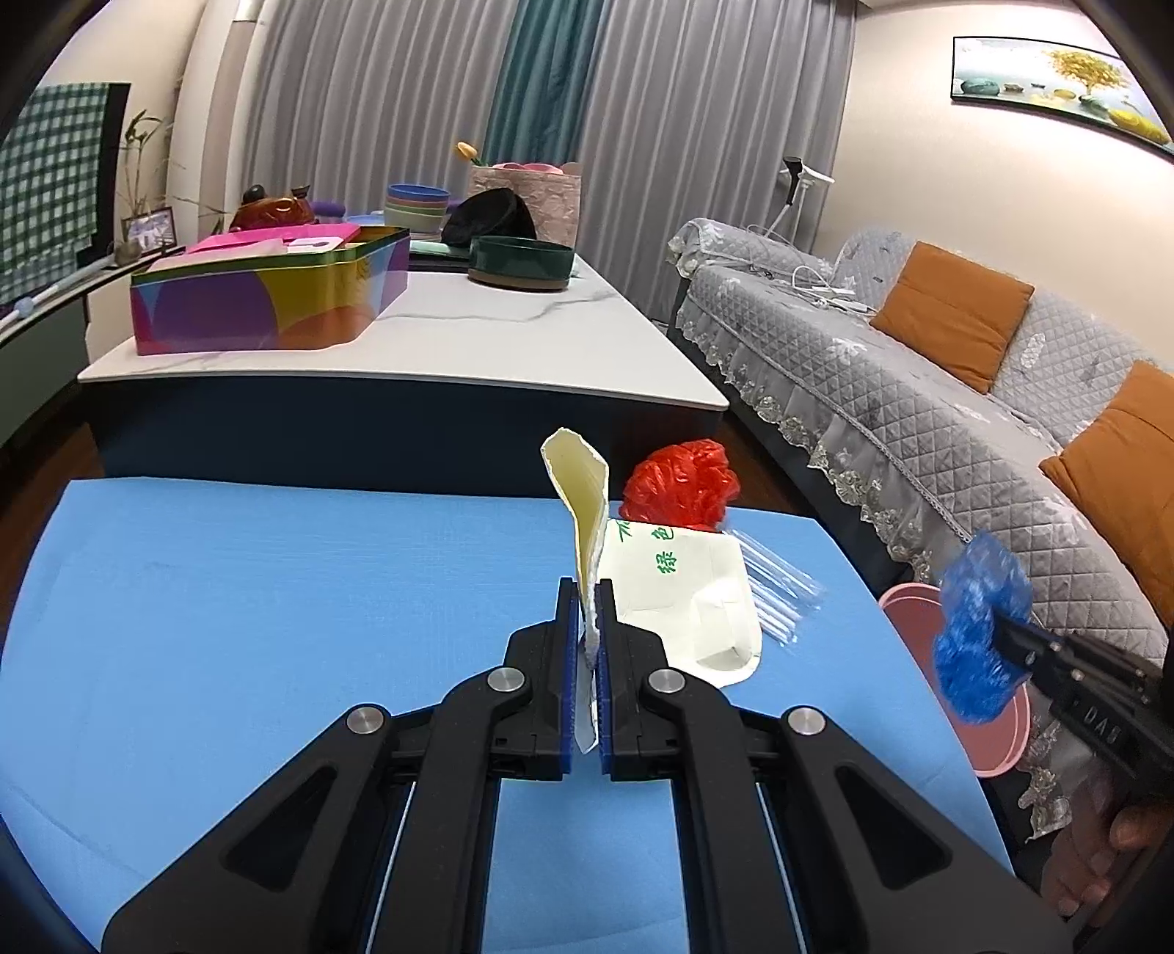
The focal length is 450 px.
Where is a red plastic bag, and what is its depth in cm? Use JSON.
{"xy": [682, 483], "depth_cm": 29.6}
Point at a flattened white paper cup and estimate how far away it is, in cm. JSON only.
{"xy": [682, 587], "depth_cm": 18.9}
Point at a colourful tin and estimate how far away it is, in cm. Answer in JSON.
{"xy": [271, 293], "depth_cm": 25.0}
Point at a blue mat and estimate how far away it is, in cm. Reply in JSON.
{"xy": [257, 587], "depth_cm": 22.1}
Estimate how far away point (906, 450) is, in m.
0.65
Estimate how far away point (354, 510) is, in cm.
29.6
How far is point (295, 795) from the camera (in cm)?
4.2
